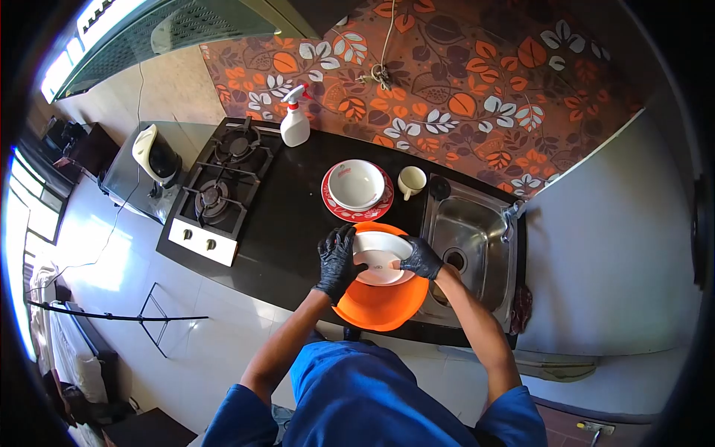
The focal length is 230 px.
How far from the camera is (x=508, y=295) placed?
0.654 metres

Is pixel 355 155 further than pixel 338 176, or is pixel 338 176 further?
pixel 355 155

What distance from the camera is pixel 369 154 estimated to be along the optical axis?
2.812ft

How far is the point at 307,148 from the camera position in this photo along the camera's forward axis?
82.0cm

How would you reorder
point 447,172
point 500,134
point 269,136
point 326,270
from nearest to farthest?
point 326,270, point 500,134, point 269,136, point 447,172

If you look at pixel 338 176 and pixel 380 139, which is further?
pixel 380 139

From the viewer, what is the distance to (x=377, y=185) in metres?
0.660

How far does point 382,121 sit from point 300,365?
0.754m

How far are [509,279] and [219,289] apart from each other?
172.7 cm

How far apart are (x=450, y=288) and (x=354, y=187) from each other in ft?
1.293

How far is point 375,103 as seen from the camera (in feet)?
2.026

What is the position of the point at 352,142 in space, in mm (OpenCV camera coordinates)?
(-25, -339, 826)

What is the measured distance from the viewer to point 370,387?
1.038ft

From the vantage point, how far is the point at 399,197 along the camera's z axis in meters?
0.809

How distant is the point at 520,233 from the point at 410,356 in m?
1.081

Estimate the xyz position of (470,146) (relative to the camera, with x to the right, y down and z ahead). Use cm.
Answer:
(37.1, -28.5, 66.3)

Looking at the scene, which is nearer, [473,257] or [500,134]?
[500,134]

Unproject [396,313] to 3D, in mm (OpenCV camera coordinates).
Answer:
(94, 207, 555)

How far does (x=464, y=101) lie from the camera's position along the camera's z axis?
0.513m

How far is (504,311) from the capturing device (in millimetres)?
634

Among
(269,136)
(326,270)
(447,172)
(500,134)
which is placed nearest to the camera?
(326,270)

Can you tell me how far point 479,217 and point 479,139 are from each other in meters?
0.472

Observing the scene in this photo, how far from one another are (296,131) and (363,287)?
54.8 centimetres
